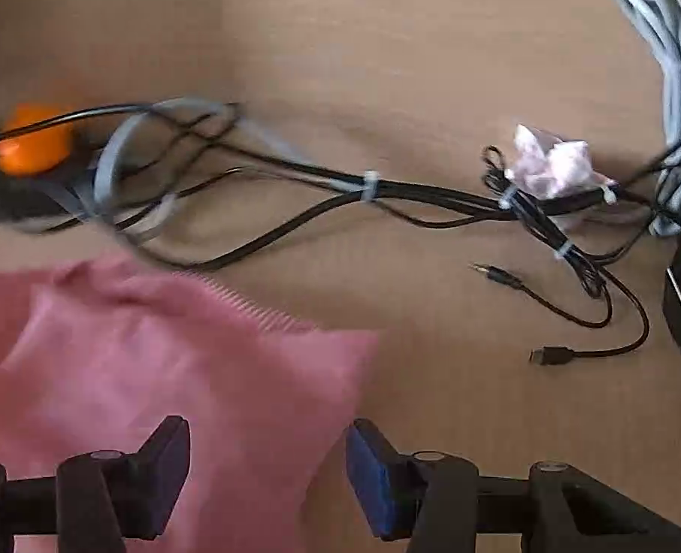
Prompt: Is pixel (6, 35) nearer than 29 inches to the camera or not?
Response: yes

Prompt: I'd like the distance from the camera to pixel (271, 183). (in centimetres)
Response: 38.3 centimetres

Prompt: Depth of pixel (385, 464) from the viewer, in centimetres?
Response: 10.3 centimetres

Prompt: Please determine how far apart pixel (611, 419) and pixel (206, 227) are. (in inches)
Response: 10.5 inches

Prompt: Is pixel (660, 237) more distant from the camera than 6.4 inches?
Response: yes

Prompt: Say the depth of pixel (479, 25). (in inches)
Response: 12.1 inches

